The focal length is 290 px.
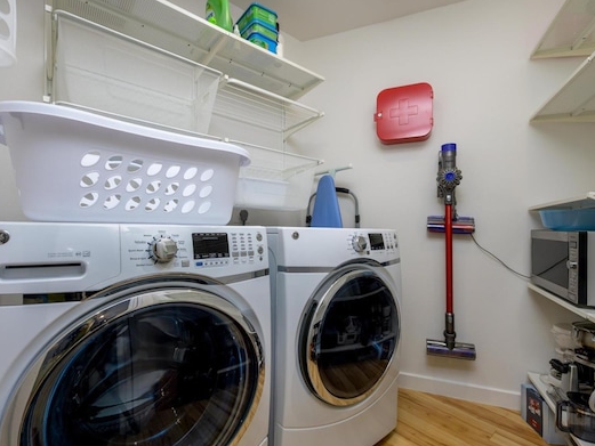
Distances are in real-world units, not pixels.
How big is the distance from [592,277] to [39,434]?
1652 millimetres

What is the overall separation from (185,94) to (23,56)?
625mm

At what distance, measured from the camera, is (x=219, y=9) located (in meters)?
1.32

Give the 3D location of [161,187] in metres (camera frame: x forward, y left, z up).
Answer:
(0.80, 0.38, 0.10)

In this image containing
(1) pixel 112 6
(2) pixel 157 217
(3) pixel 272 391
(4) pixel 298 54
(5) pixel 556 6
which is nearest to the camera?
(2) pixel 157 217

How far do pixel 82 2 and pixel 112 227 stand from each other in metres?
1.10

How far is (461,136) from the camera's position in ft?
5.53

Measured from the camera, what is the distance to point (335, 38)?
2.01m

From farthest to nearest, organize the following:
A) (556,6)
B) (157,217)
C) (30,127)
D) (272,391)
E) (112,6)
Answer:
(556,6) → (112,6) → (272,391) → (157,217) → (30,127)

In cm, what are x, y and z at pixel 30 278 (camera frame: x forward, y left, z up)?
(53, 50, -10)

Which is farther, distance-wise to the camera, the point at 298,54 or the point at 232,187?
the point at 298,54

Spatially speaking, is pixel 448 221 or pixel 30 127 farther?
pixel 448 221

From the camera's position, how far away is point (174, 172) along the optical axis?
808mm

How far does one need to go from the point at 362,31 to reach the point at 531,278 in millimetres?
1827

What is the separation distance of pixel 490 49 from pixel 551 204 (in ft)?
3.19

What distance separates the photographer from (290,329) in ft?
3.01

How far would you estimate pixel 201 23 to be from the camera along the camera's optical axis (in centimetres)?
124

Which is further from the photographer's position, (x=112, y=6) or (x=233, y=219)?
(x=233, y=219)

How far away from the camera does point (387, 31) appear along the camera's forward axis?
1.87 meters

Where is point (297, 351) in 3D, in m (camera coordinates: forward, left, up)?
(0.93, 0.00, -0.42)

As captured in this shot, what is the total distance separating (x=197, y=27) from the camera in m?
1.28

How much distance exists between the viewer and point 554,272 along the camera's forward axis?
49.4 inches

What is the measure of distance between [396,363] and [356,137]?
137 cm
